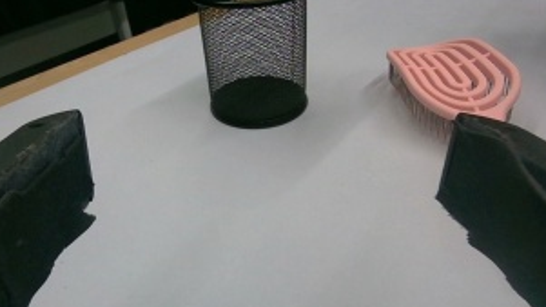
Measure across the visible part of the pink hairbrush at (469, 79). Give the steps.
True size ≈ 9.8 cm
Edge pixels: (393, 82), (522, 78)
Size in pixels = √((522 - 393)² + (82 - 78)²) = 129 px
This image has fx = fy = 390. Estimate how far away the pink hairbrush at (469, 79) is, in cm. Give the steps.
Depth = focal length · true size / size in pixels = 390 · 9.8 / 129 = 29.6 cm
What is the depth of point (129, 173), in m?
0.275
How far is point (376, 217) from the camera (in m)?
0.224
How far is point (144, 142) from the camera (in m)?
0.309
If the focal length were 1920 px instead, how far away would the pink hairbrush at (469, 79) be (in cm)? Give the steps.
Depth = focal length · true size / size in pixels = 1920 · 9.8 / 129 = 145.9 cm
